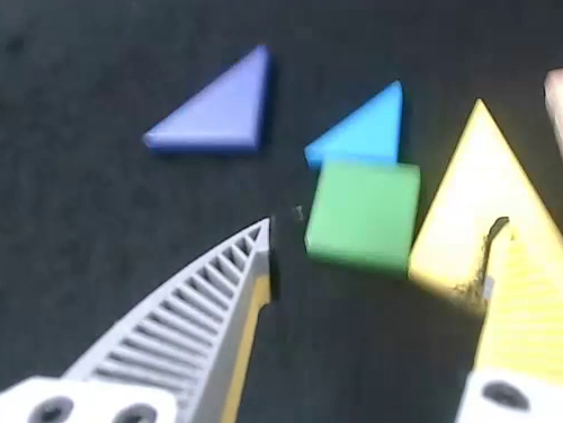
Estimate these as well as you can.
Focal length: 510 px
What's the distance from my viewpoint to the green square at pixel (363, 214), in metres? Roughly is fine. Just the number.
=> 0.18
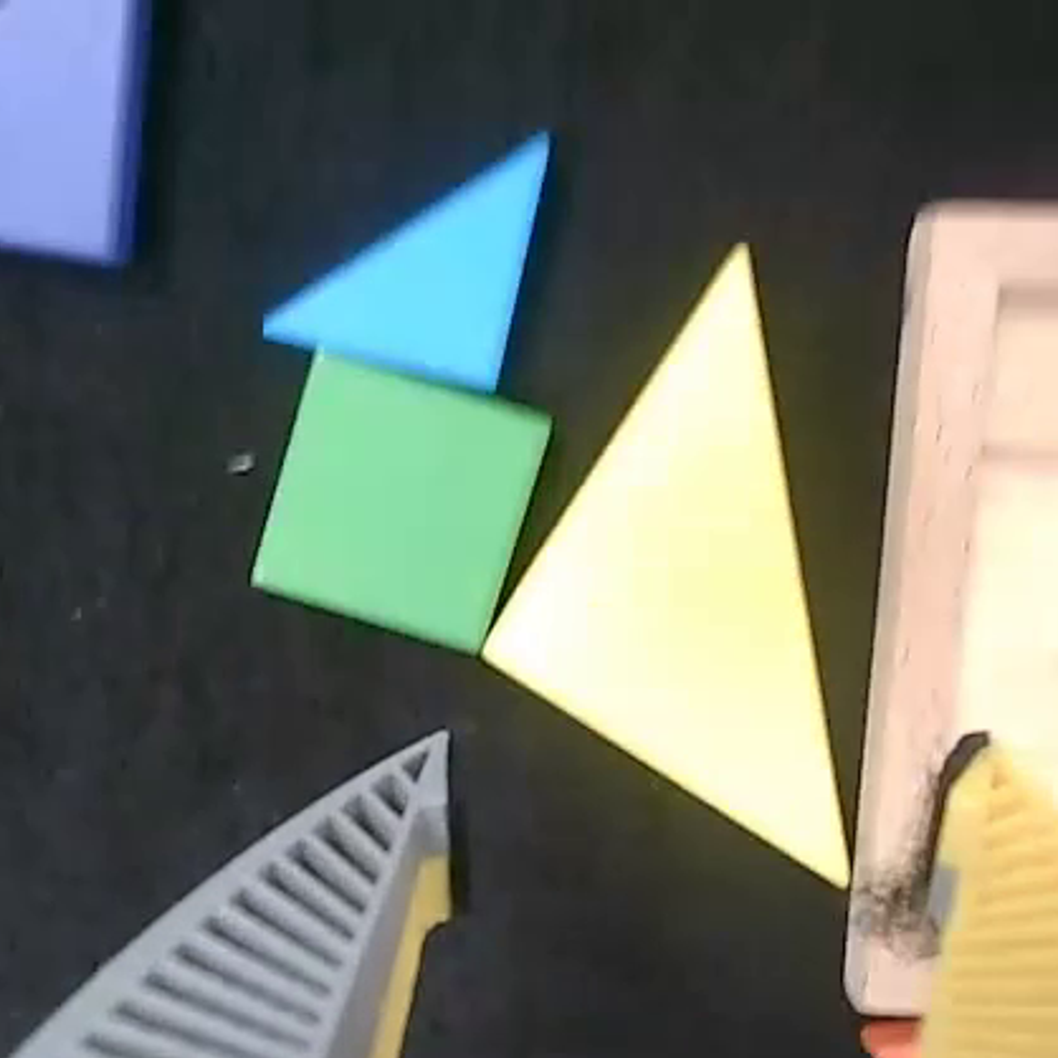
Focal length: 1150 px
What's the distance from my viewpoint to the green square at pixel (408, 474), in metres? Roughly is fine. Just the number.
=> 0.16
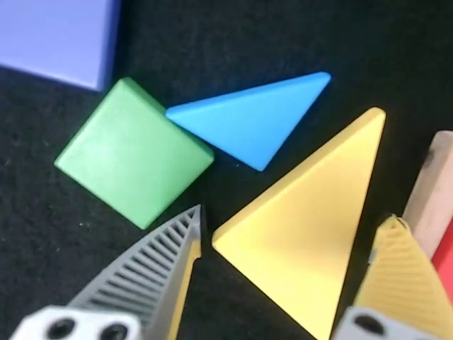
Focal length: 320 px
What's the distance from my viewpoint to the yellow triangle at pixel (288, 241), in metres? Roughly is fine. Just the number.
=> 0.11
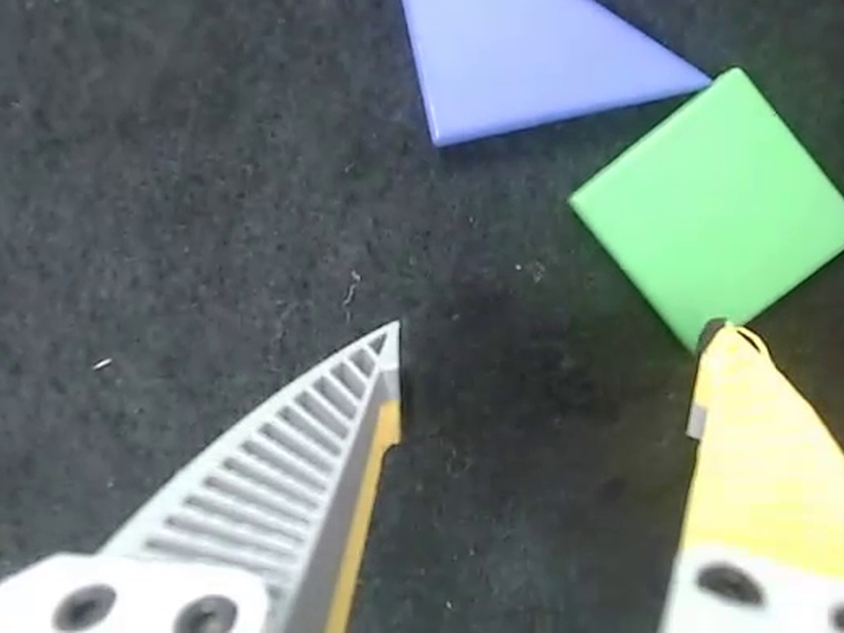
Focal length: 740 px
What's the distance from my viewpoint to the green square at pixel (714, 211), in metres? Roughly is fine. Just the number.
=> 0.13
